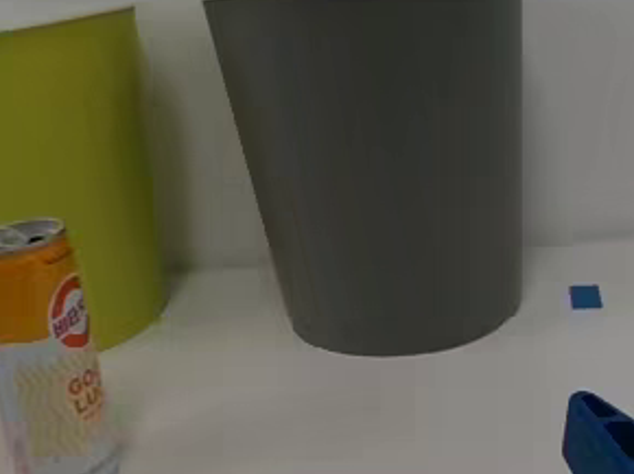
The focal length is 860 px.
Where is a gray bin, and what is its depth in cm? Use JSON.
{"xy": [383, 156], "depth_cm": 47.8}
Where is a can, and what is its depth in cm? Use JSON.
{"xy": [25, 295], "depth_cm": 39.6}
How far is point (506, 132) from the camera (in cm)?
50.3
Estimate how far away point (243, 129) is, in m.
0.529
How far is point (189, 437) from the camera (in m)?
0.465
